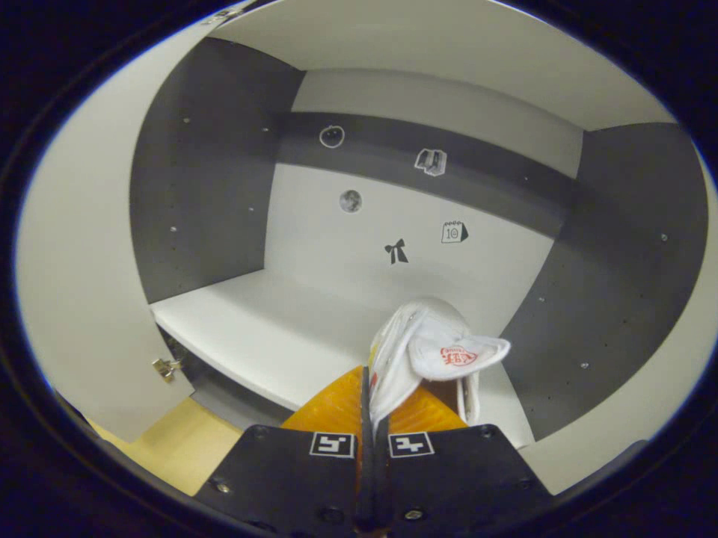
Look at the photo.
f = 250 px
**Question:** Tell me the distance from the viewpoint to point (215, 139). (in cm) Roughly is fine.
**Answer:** Approximately 23cm.

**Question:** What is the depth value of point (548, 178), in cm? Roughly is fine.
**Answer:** Approximately 26cm.

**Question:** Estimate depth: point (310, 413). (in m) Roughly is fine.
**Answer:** Approximately 0.09m.

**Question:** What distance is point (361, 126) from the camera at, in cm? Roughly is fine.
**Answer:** Approximately 33cm.

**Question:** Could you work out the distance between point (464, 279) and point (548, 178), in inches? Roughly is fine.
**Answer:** Approximately 10in.

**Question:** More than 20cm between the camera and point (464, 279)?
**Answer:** Yes.

